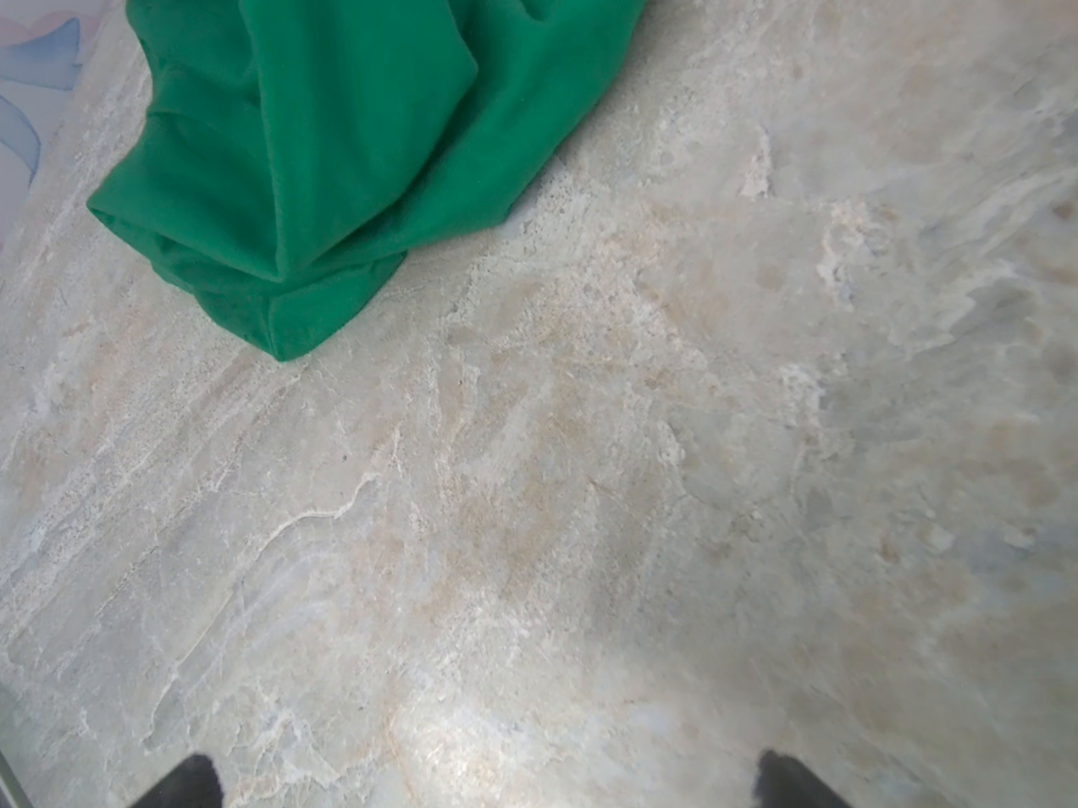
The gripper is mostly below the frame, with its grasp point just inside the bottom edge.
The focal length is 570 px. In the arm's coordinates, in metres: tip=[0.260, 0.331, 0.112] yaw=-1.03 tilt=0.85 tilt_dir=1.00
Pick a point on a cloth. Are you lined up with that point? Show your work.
Cloth: at (372, 91)
Where the gripper would land if lowered straight down: (634, 709)
Gap right in the picture: about -0.064 m
Gap up in the picture: about 0.196 m
Picture right, in the arm's axes = (cos(yaw), sin(yaw)) = (cos(-1.03), sin(-1.03)) = (0.515, -0.857)
Picture up, in the arm's axes = (-sin(yaw), cos(yaw)) = (0.857, 0.515)
Move = gap right * picture right + gap up * picture up = -0.064 * (0.515, -0.857) + 0.196 * (0.857, 0.515) = (0.135, 0.156) m
Goal = tip + move = (0.260, 0.331) + (0.135, 0.156) = (0.395, 0.487) m
Distance to move = sqrt(0.135^2 + 0.156^2) = 0.206 m
Lined up (within 0.02 m)? 0.206 >= 0.02, so no
